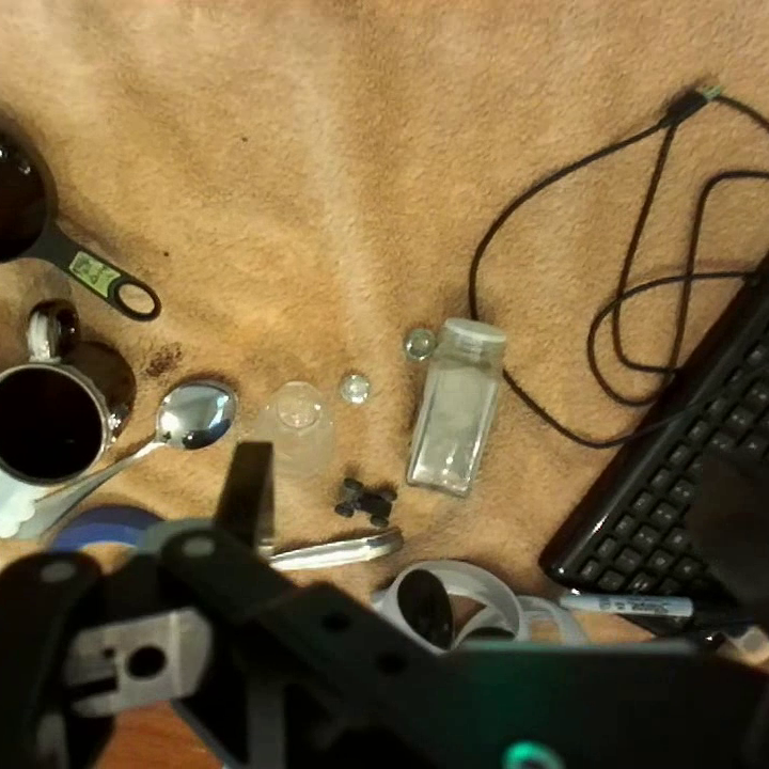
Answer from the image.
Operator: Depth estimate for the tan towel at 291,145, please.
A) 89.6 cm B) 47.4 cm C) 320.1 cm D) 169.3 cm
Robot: B
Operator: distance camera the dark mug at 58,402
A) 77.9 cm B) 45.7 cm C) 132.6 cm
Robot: B
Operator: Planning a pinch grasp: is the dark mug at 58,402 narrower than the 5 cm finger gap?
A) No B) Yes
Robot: A
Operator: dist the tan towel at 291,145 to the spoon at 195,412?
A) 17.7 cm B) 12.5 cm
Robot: A
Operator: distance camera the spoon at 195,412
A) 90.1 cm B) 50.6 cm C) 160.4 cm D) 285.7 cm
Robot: B
